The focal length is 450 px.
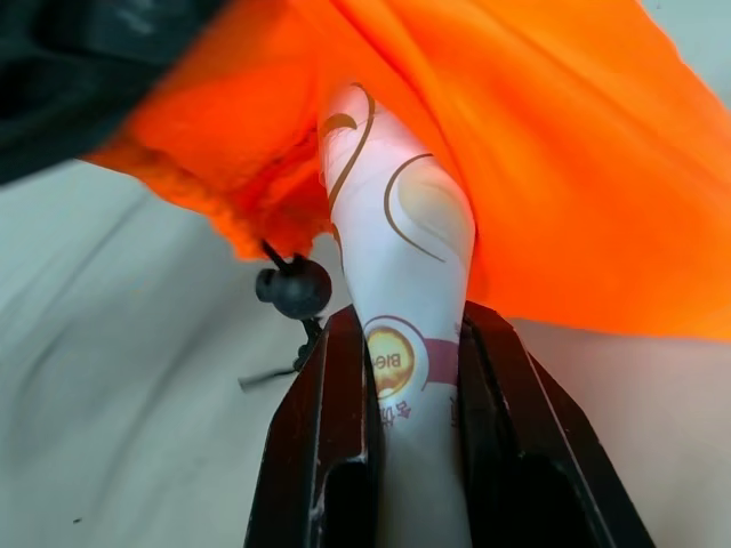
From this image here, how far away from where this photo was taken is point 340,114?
0.09m

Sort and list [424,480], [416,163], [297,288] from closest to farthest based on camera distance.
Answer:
[424,480] < [416,163] < [297,288]

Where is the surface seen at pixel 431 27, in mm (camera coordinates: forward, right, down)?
(90, 14, -50)

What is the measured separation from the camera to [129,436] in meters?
0.18

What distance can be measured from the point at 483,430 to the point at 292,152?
7.9cm

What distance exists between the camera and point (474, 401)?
0.206 ft

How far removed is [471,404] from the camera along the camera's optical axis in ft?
0.20

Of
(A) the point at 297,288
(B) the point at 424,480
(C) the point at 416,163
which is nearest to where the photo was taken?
(B) the point at 424,480

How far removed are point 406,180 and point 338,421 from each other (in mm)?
45

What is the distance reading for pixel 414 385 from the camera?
0.212ft

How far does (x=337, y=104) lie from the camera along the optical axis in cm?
9.4

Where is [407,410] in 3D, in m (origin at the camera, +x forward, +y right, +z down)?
(0.063, 0.007, 0.019)

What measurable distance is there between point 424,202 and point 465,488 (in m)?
0.05

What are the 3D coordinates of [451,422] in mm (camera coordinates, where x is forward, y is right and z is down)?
(64, 13, 21)

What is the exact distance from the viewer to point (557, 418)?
6.0 centimetres

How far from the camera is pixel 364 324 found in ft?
0.24

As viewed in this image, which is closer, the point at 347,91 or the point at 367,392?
the point at 367,392

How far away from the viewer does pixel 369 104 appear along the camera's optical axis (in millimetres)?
92

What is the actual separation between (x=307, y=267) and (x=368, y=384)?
5.8cm

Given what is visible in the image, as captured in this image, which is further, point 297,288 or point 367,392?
point 297,288

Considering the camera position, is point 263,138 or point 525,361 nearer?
point 525,361

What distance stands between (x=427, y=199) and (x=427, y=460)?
0.142 feet

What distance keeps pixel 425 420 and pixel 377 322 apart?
0.054 ft
